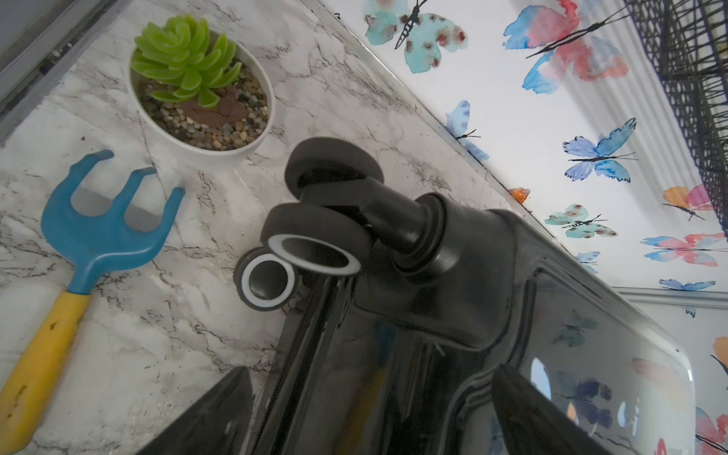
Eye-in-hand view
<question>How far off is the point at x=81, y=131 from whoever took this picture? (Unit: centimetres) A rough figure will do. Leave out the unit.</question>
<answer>21</answer>
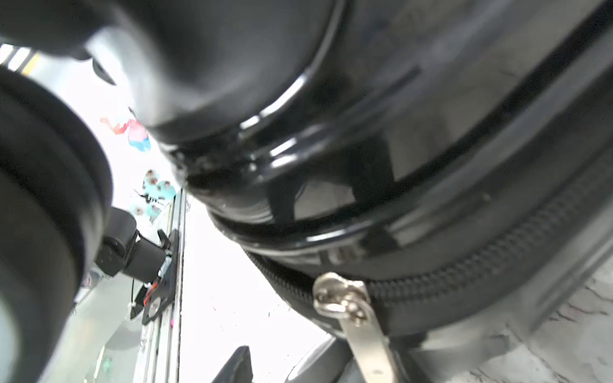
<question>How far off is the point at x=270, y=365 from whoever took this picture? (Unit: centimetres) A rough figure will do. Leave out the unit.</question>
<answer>24</answer>
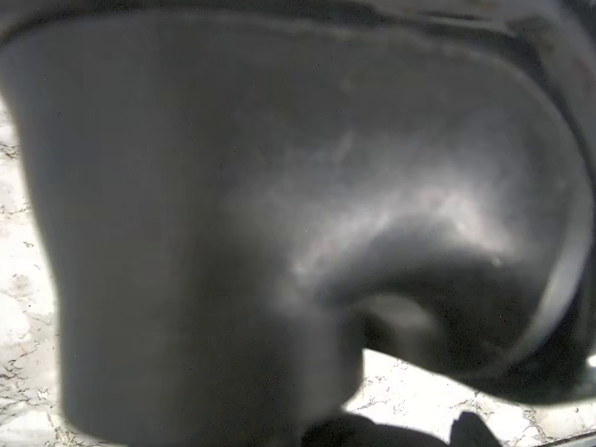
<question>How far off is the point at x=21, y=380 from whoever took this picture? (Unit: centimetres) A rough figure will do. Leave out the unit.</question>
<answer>29</answer>
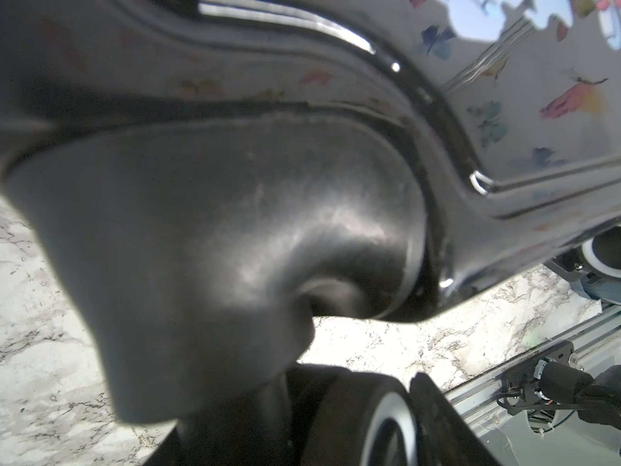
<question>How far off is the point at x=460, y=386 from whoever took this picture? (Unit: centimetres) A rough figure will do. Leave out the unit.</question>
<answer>44</answer>
